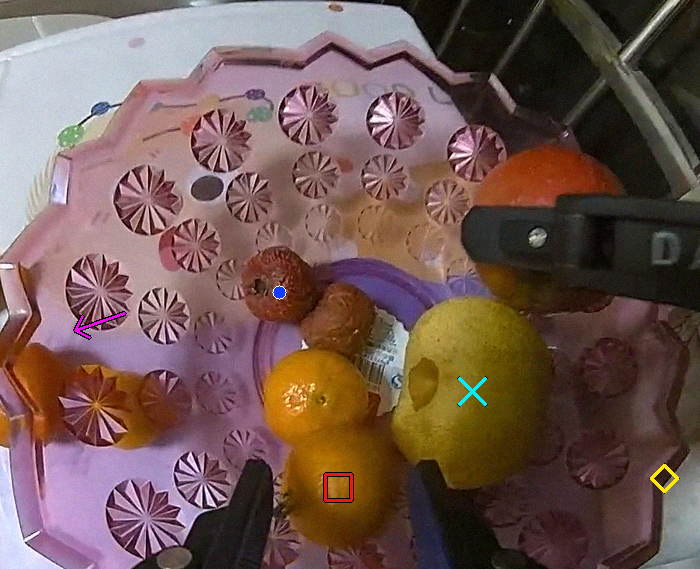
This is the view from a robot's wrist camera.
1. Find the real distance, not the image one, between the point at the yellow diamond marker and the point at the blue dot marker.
About 0.181 m.
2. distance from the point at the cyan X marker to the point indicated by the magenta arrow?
Close to 0.139 m.
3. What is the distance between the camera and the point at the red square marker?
0.143 m or so.
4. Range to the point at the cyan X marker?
Depth: 0.146 m.
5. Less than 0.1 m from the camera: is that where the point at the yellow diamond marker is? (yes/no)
No
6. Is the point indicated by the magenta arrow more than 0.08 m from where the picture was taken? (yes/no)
Yes
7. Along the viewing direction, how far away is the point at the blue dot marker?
The point at the blue dot marker sits about 0.185 m away.
